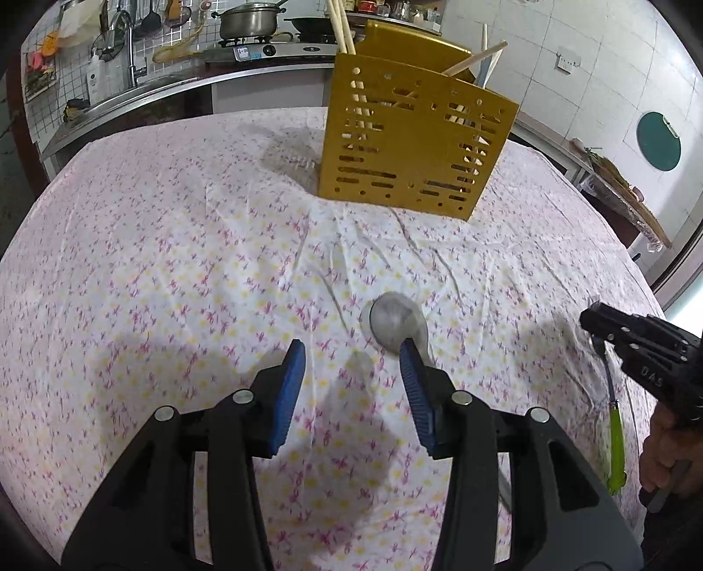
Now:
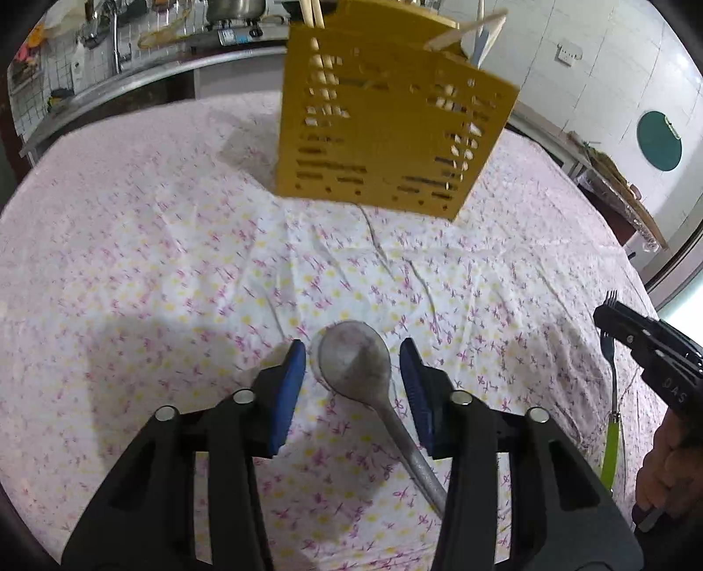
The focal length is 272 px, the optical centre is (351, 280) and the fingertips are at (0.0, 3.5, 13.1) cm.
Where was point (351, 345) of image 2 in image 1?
[394, 314]
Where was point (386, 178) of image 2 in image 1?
[411, 183]
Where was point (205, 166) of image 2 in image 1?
[249, 170]
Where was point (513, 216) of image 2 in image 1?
[519, 216]
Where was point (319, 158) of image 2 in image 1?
[356, 166]
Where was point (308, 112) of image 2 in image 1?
[347, 127]
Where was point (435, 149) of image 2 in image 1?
[451, 158]
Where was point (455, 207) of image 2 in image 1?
[469, 208]
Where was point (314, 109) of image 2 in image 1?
[352, 124]
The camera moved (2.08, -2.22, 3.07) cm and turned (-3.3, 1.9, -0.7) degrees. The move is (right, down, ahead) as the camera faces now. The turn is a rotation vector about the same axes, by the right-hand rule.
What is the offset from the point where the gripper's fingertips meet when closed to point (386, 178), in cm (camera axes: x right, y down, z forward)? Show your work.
In image 1: (411, 183)
Lens distortion: too large to triangulate
Depth by eye ≈ 18.7 cm
Right of the camera ≈ 2.6 cm
Down from the camera ≈ -7.4 cm
Offset = (right, down, depth) - fingertips = (2.6, -7.4, 18.7) - (0.0, 3.5, 13.1) = (2.6, -10.9, 5.6) cm
Between the fingers? no
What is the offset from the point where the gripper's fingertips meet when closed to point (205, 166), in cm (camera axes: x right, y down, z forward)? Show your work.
In image 1: (249, 170)
Lens distortion: too large to triangulate
Depth by eye ≈ 19.7 cm
Right of the camera ≈ -12.7 cm
Down from the camera ≈ -9.9 cm
Offset = (right, down, depth) - fingertips = (-12.7, -9.9, 19.7) - (0.0, 3.5, 13.1) = (-12.7, -13.4, 6.6) cm
Between the fingers? no
